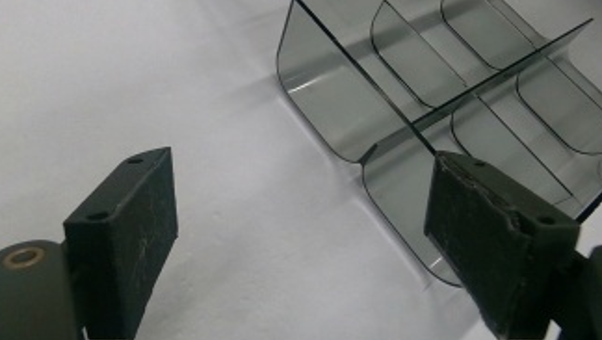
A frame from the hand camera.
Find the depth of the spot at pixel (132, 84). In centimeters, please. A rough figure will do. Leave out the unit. 17
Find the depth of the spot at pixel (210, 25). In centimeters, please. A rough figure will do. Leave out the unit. 19
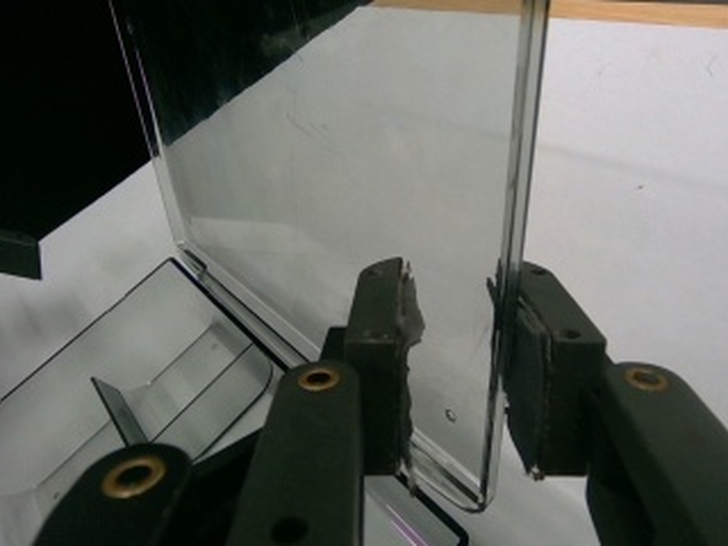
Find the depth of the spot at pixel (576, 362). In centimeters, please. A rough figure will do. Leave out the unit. 7
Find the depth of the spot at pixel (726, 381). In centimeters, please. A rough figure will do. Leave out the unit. 15
